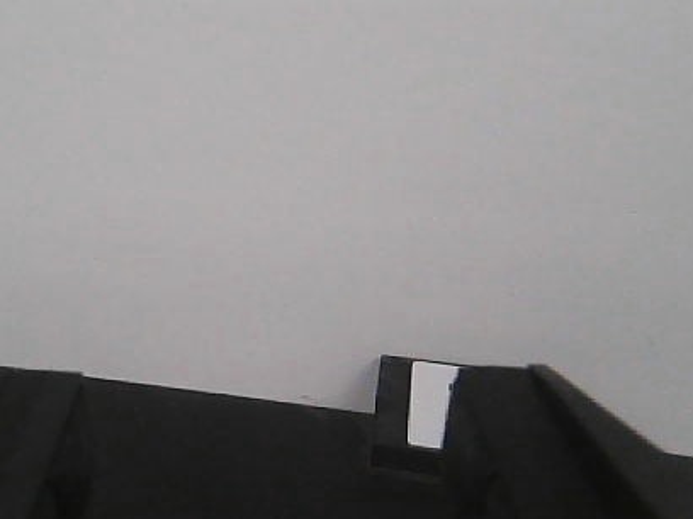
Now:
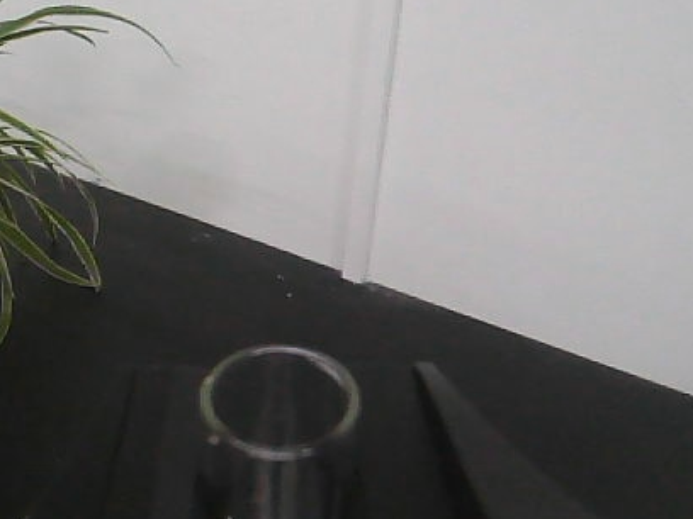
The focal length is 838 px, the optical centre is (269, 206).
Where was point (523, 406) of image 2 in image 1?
[146, 453]
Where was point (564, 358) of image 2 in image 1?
[186, 397]
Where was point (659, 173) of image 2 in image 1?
[230, 208]
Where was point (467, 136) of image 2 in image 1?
[57, 200]
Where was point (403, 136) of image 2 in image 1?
out of view
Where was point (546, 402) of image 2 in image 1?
[167, 444]
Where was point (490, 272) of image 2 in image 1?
[105, 329]
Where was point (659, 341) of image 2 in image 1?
[262, 361]
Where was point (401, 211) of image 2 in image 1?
[8, 285]
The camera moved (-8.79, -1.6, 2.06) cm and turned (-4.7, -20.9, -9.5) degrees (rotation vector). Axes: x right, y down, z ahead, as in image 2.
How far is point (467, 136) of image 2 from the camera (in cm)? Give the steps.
Match in image 1: (57, 200)
Lens distortion: small
With the camera's turn undone = (57, 200) rotated by (4.7, 20.9, 9.5) degrees = (376, 122)
Shift in x = 376 − 467 = -91 px
Pixels from centre = 376 − 269 = 107 px
Depth = (focal length × move right − pixels from centre × move ahead) / shift = (838 × (-8.79) − 107 × 2.06) / (-91) = (-7366.02 − 220.42) / (-91) = -7586.44 / (-91) = 83.4 cm
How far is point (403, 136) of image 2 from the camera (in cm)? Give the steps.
Match in image 1: out of view, so can't triangulate
Depth ≈ 87.7 cm
